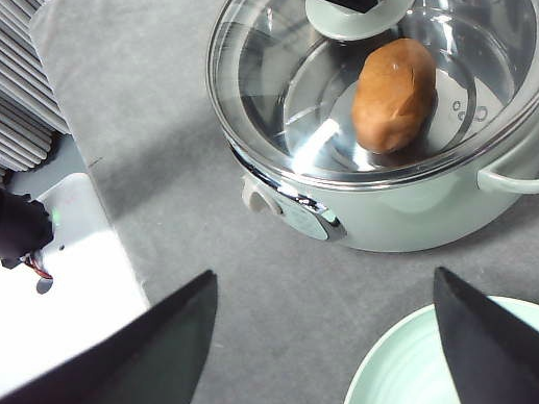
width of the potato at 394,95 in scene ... 5.6 cm.
